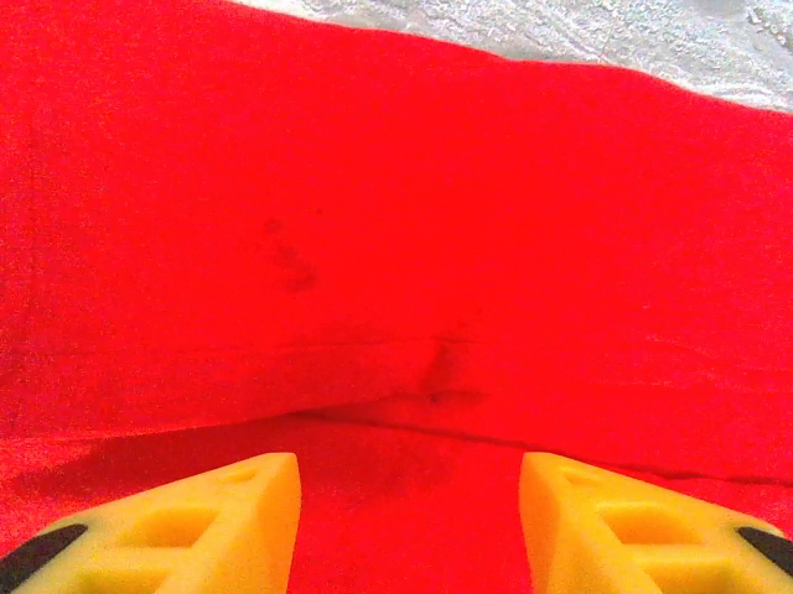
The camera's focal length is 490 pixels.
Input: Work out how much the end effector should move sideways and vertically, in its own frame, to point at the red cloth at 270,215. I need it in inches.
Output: left: 1.5, up: 1.4
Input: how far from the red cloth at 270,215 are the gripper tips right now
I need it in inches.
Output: 3.0
